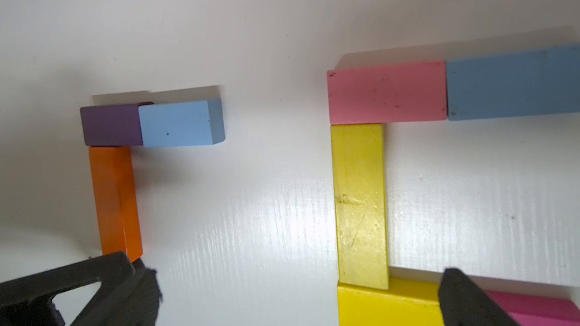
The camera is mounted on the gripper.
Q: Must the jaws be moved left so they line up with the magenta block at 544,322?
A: No.
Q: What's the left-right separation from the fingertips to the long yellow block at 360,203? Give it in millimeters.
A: The horizontal offset in the image from the tool tip to the long yellow block at 360,203 is 37 mm to the right.
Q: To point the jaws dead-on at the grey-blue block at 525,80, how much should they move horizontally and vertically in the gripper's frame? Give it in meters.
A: In the end effector's frame, pointing the fingers straight at the grey-blue block at 525,80 calls for a shift of 0.106 m to the right and 0.043 m up.
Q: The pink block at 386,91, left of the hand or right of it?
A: To bring the tool in line with the pink block at 386,91, nudge it right.
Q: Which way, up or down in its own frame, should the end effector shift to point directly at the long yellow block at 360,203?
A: For pointing at the long yellow block at 360,203, the required vertical shift in the end effector's frame is down.
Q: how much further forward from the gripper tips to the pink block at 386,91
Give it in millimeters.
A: The along-axis distance from the fingertips to the pink block at 386,91 works out to 85 mm.
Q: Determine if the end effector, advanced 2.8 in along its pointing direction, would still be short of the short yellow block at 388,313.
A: No.
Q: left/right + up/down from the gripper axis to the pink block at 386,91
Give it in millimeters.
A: The sideways and vertical offset from the gripper's axis to the pink block at 386,91 is 48 mm to the right and 32 mm up.
